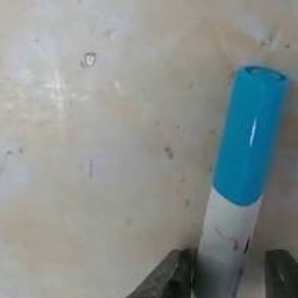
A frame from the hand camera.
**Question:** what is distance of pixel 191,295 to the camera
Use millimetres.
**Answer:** 149 millimetres

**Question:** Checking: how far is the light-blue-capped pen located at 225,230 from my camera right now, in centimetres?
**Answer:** 13.4 centimetres

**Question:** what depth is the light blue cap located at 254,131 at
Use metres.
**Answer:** 0.122 metres

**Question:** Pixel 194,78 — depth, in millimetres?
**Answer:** 129 millimetres

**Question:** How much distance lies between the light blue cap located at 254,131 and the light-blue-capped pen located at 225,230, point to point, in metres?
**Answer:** 0.027 metres

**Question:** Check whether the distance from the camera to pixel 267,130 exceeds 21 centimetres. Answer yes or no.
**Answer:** no

